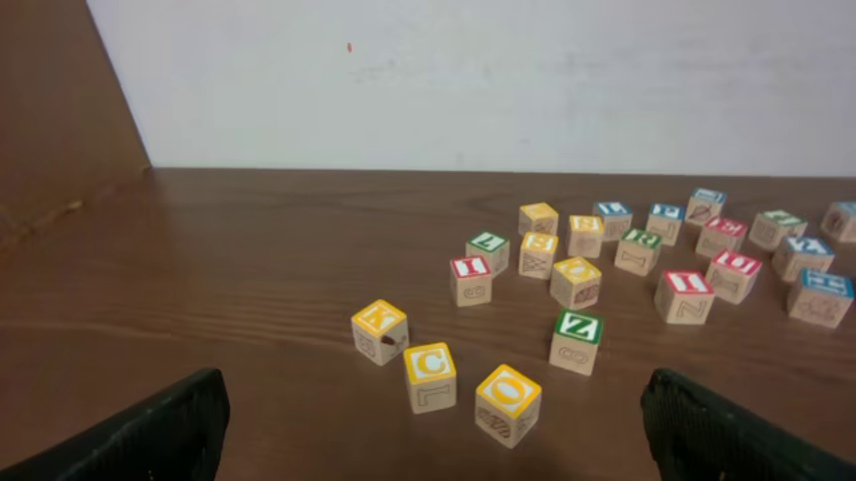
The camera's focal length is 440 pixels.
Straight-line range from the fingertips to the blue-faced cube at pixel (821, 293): thirty-seven centimetres.
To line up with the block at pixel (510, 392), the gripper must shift right.
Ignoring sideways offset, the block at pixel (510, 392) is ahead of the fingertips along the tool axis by twelve centimetres.
